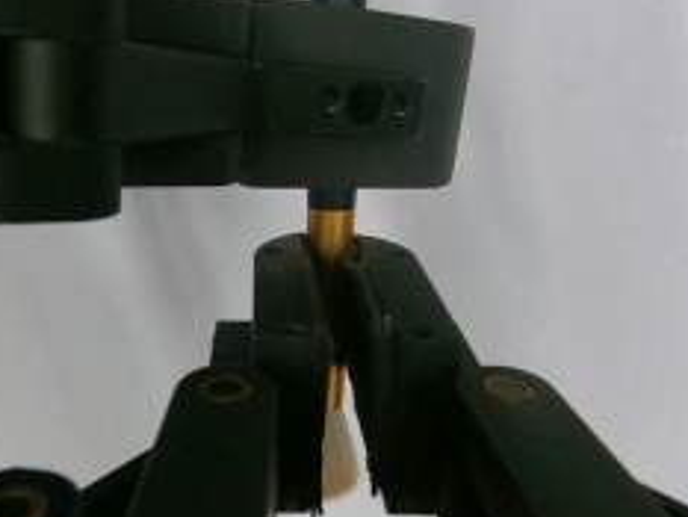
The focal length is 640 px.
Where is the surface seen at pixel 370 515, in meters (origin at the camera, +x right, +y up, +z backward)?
(0.008, -0.088, -0.222)

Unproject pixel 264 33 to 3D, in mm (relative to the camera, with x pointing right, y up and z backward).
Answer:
(-8, 23, -64)

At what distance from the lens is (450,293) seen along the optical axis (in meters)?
0.204

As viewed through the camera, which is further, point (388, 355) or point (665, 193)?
point (665, 193)

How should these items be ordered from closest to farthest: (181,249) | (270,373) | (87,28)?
(87,28) → (270,373) → (181,249)

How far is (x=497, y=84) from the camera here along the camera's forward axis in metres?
0.189

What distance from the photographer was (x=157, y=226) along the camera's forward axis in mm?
193

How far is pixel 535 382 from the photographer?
0.076 meters

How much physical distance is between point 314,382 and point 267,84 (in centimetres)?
3.5

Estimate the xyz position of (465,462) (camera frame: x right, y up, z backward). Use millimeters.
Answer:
(13, -22, -72)

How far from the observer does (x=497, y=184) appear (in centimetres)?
19.7

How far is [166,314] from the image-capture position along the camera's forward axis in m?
0.200

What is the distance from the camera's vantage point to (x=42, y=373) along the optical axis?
20.3cm

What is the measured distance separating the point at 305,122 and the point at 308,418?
0.114ft

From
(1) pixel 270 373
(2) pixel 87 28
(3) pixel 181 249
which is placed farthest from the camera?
(3) pixel 181 249

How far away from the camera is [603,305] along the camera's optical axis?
0.209 m

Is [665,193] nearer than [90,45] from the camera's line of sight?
No

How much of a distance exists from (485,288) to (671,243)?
0.057 meters

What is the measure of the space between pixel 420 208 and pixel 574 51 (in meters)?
0.061

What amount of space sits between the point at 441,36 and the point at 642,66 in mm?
141

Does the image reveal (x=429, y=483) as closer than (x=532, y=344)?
Yes

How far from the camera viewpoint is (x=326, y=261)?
0.333ft

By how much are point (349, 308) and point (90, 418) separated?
15.0cm
